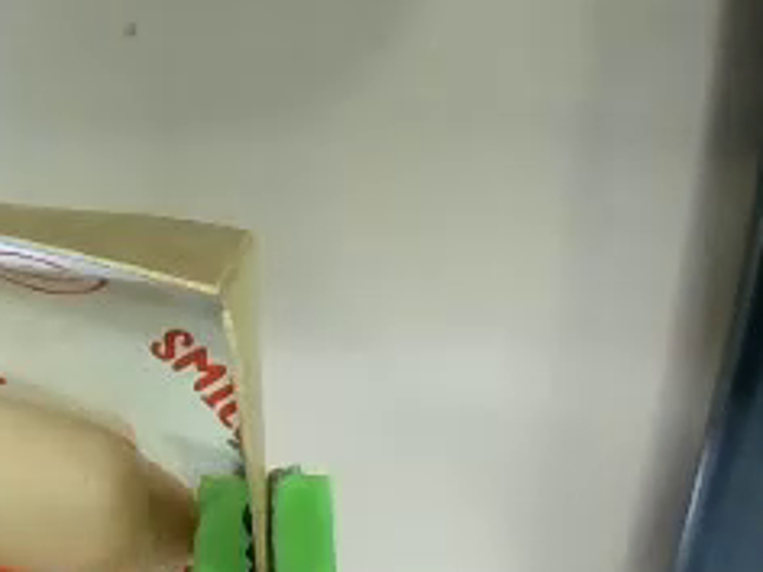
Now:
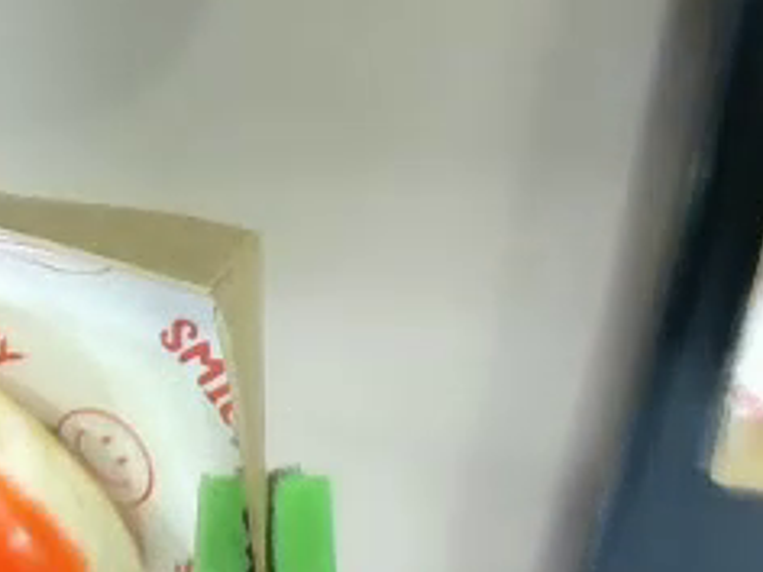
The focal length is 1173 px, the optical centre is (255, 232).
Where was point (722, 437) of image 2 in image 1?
out of view
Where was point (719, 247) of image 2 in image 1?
out of view
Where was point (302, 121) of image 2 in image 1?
[333, 206]
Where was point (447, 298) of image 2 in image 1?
[500, 377]
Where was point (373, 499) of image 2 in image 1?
out of view
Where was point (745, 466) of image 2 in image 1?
out of view
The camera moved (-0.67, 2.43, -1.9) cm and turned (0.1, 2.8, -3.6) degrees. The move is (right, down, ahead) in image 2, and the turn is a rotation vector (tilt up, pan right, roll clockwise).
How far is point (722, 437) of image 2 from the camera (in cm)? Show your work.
Match in image 1: out of view, so can't triangulate
Depth by eye: about 30.3 cm
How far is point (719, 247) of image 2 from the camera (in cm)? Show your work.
Match in image 1: out of view, so can't triangulate
Depth by eye: about 29.6 cm
